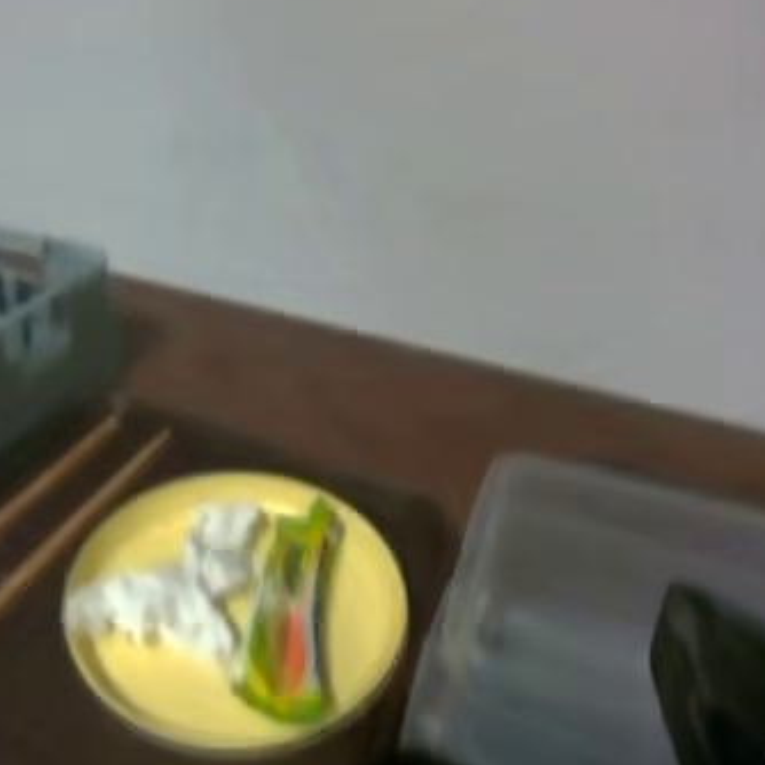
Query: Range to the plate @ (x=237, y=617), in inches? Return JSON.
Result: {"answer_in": 16.0}
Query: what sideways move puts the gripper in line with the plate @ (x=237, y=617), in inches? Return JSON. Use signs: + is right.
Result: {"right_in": -0.9}
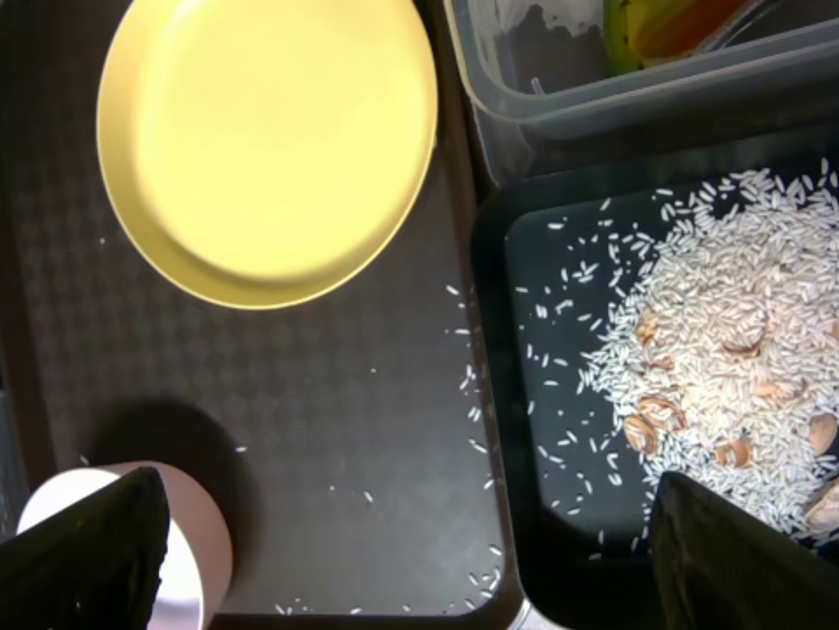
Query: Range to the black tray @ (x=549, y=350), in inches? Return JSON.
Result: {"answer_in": 10.3}
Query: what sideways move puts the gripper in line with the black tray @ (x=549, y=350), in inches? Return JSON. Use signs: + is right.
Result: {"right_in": 2.7}
